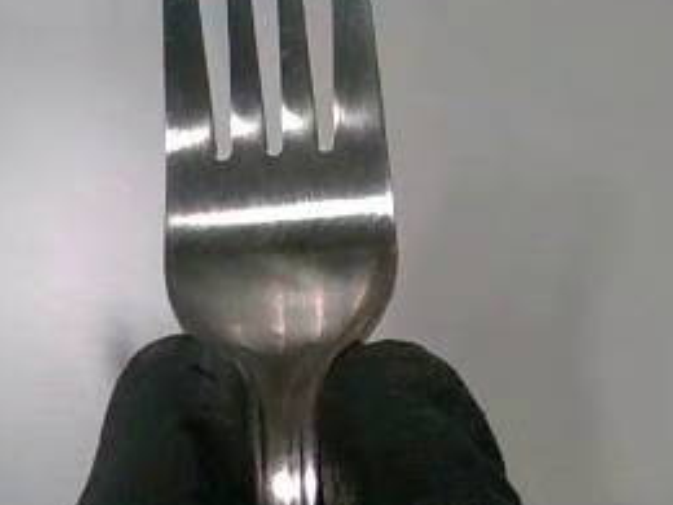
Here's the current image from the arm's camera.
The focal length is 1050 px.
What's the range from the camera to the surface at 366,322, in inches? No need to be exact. 4in
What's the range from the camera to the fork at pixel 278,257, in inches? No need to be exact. 4in
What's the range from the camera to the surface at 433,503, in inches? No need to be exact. 3in
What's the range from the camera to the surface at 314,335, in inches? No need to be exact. 4in
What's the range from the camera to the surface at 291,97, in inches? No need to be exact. 4in
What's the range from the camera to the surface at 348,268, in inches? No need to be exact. 4in
